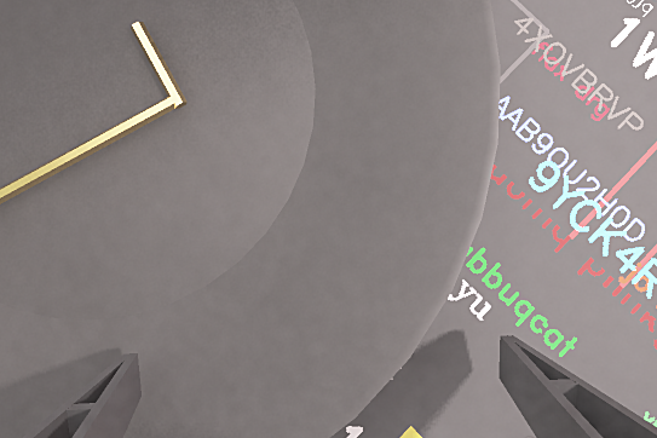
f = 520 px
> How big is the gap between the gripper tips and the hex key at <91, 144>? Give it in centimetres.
Roughly 9.8 centimeters.
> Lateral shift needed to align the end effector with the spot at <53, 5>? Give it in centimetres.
Around 8.7 centimeters to the left.
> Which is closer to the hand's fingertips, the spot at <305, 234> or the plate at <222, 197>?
It would be the spot at <305, 234>.
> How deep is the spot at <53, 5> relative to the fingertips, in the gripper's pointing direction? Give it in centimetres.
About 4.1 centimeters.
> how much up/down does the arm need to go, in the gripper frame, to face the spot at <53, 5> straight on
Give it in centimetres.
I'd say 10.7 centimeters up.
